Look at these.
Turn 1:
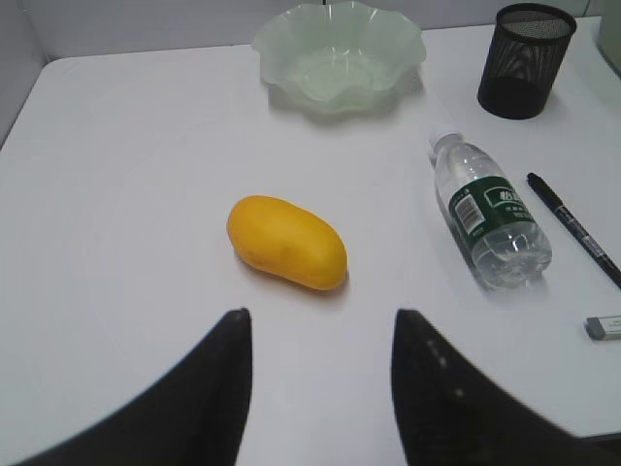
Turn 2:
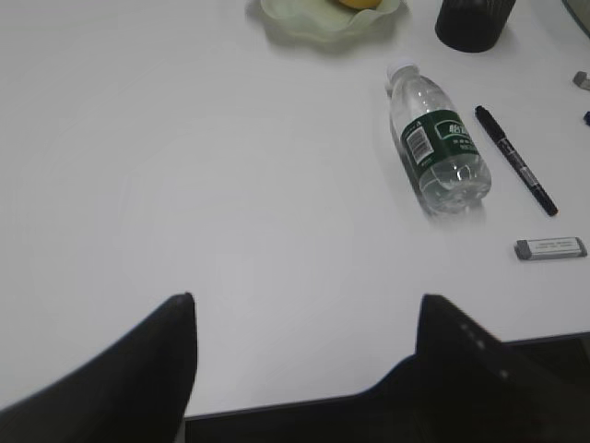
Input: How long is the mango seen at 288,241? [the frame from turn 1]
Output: 11.4 cm
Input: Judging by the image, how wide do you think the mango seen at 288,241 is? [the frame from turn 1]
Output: 6.5 cm
